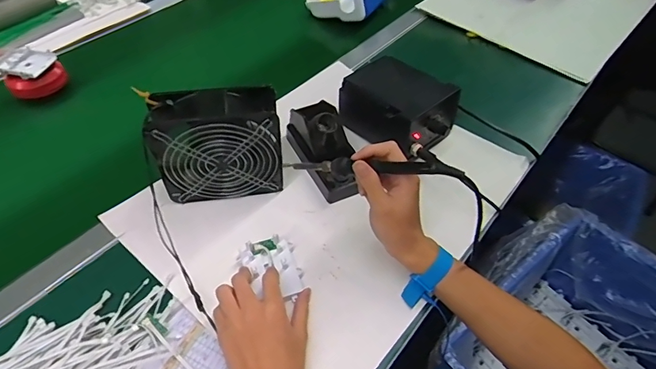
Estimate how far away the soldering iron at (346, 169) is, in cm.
46.6
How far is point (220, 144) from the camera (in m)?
0.51
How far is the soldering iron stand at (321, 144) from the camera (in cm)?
62.0
